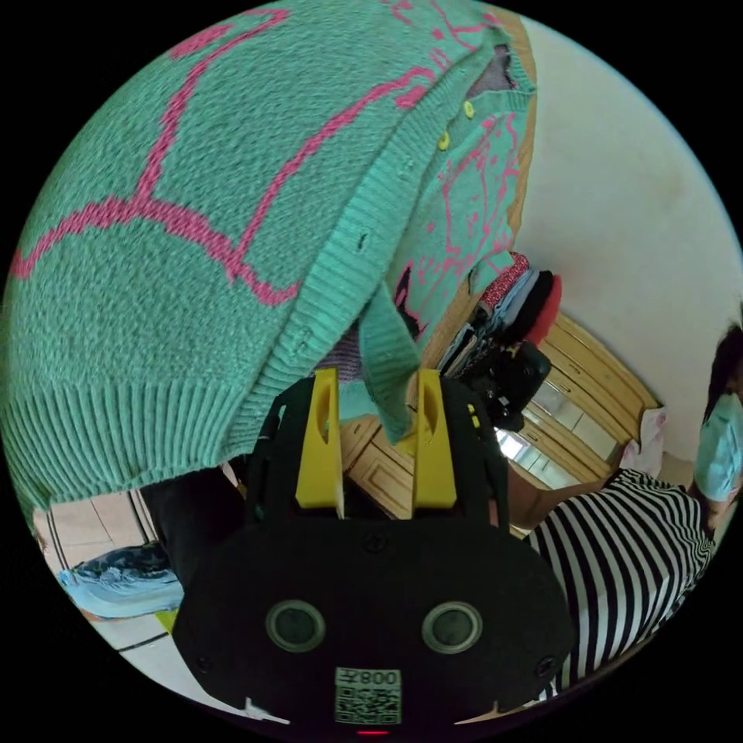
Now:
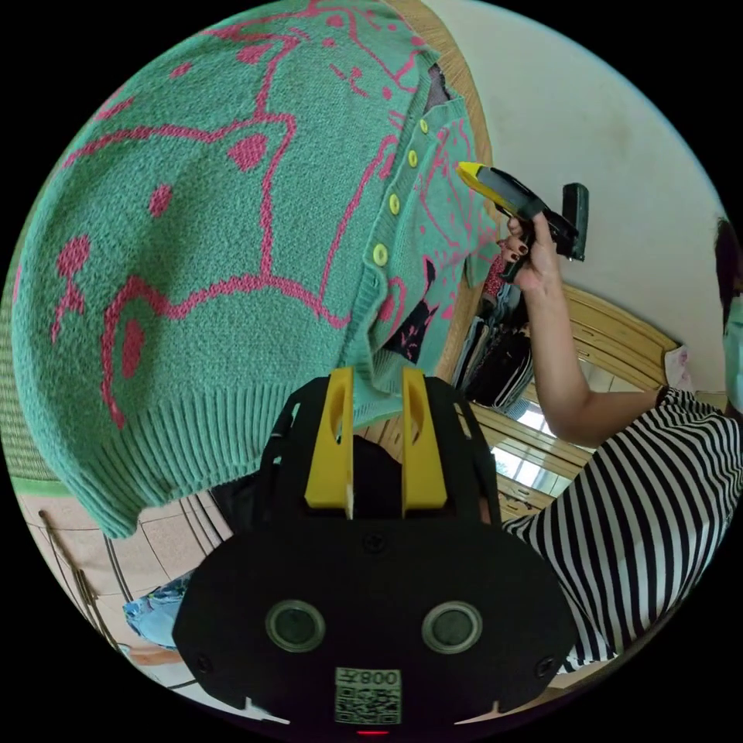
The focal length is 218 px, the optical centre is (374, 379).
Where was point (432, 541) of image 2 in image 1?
on the gripper
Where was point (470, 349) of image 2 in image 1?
[453, 356]
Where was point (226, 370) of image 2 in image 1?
[72, 361]
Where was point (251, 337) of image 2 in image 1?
[105, 306]
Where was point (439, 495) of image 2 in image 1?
on the gripper
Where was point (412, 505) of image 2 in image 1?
on the gripper
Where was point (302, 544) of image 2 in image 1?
on the gripper
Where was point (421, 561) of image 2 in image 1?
on the gripper
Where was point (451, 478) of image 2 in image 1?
on the gripper
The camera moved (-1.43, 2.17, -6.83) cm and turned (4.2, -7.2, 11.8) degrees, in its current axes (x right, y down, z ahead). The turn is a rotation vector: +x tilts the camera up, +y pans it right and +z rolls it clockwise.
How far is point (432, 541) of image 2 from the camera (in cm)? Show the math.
In image 1: it moves with the camera, so can't triangulate
Estimated depth ≈ 4.7 cm
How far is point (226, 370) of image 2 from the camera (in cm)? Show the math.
In image 1: (72, 361)
Lens distortion: too large to triangulate
Estimated depth ≈ 10.5 cm
